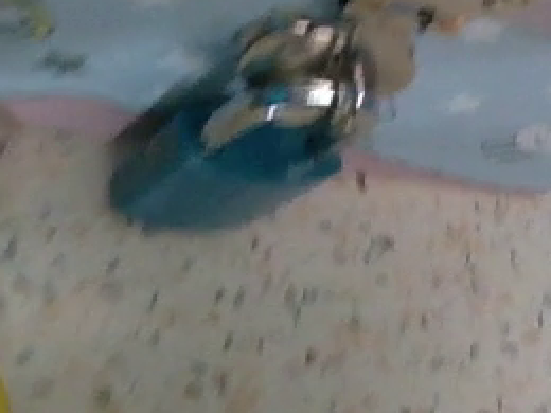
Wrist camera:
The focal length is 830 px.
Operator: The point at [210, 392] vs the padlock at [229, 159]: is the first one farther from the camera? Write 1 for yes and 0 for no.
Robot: 1
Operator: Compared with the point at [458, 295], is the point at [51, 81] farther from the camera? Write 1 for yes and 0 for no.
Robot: 0
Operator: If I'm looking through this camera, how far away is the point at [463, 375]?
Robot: The depth is 5.9 inches.
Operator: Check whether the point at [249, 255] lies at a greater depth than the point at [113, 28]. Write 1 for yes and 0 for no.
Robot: 1
